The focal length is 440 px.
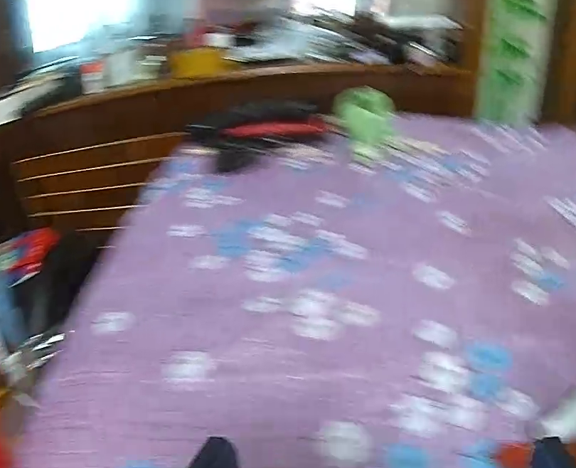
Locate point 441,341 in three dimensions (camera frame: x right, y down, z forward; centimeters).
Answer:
(9.8, 6.8, 26.1)

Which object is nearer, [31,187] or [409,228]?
[409,228]

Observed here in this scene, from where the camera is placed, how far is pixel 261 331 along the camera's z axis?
0.940ft

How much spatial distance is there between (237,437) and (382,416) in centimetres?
8.0

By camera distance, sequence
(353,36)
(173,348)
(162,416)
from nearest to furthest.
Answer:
(162,416) < (173,348) < (353,36)

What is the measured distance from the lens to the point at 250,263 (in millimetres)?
362

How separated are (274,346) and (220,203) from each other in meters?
0.23

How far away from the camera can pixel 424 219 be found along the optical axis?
1.343ft

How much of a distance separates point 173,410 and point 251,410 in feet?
0.15

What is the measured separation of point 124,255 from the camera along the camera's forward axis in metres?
0.39

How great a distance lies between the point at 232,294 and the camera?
325mm

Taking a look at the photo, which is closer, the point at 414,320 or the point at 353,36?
the point at 414,320

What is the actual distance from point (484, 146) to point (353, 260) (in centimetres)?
39.7

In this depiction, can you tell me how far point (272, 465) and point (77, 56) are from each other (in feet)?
3.64

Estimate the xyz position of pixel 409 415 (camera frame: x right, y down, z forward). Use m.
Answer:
(0.064, 0.097, 0.214)

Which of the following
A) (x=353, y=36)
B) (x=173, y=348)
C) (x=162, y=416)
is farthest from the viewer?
(x=353, y=36)

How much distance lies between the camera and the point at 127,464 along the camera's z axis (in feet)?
0.66

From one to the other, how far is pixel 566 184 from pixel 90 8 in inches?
45.08

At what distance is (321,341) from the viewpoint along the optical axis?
0.27 meters

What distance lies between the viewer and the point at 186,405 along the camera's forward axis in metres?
0.23

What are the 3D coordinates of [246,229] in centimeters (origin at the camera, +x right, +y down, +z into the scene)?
(-3.9, -0.5, 41.4)

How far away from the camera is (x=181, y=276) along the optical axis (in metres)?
0.35

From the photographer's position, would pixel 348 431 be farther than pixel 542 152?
No
